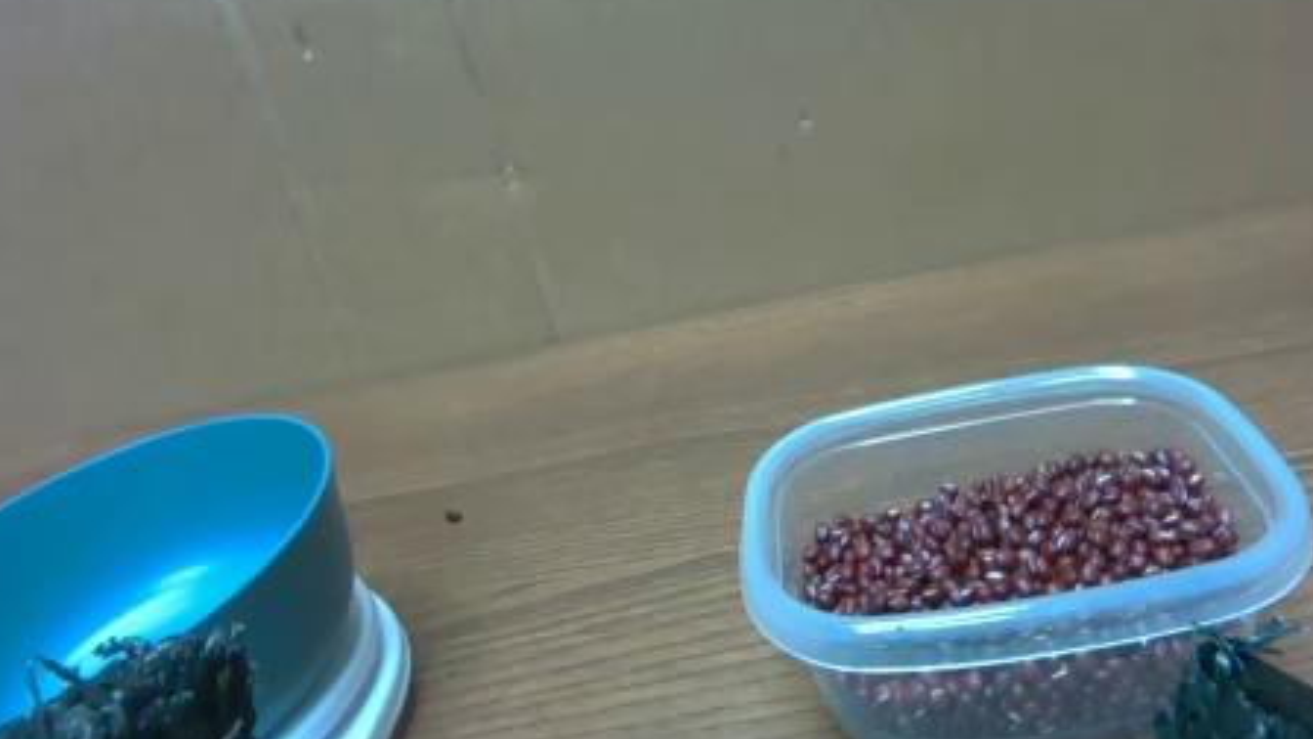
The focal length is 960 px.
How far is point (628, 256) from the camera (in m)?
0.622
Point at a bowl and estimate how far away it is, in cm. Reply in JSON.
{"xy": [1012, 678], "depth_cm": 25.4}
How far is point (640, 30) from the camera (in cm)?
56.1
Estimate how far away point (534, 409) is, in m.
0.568
